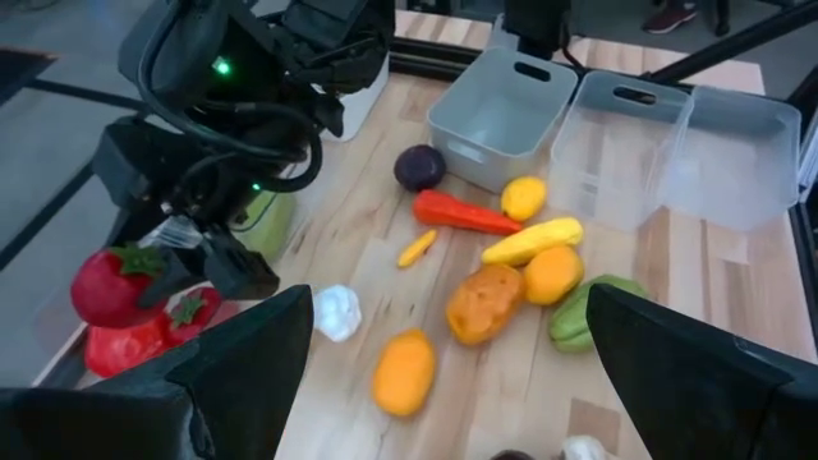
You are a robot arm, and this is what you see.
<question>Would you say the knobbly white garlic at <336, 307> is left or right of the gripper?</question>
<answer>It's left for the knobbly white garlic at <336, 307>.</answer>
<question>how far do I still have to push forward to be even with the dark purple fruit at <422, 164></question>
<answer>It's 42.2 centimetres.</answer>
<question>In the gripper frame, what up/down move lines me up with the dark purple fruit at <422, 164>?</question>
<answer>Move 3.9 centimetres down.</answer>
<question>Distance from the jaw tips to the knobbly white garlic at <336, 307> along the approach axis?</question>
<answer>About 27.1 centimetres, forward only.</answer>
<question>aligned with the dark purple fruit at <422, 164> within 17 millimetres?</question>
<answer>no</answer>
